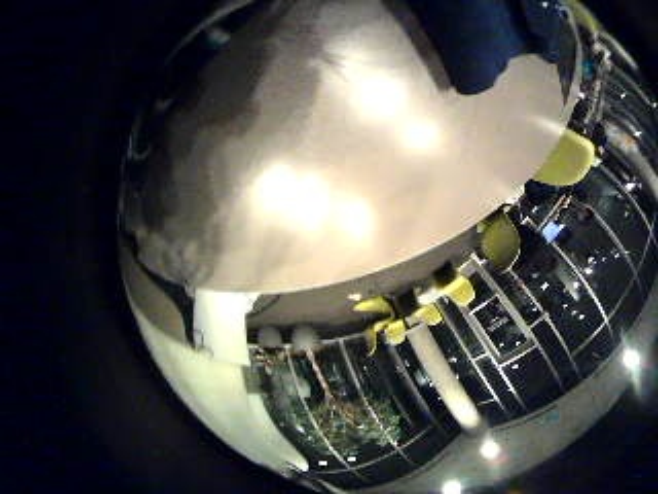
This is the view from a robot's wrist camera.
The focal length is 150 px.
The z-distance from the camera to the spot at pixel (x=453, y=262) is 288 centimeters.
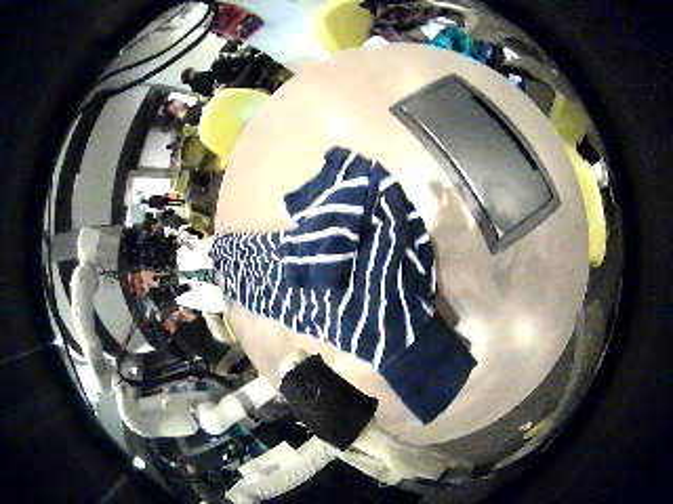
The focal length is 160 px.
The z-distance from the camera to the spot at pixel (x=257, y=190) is 33 centimeters.
